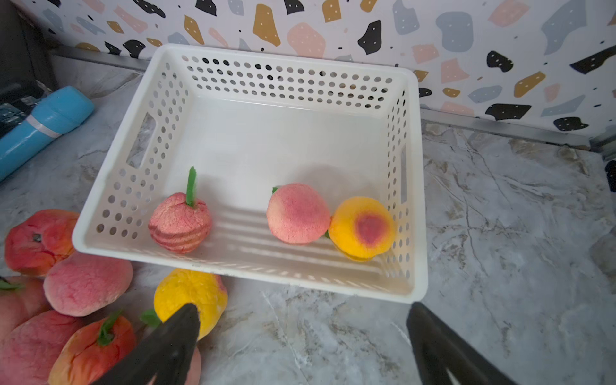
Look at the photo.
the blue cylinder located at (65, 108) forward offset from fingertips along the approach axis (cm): 26
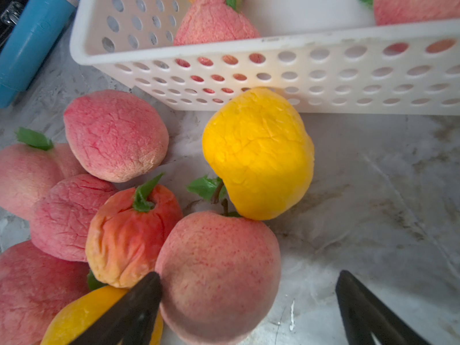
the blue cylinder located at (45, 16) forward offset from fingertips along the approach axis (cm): 23
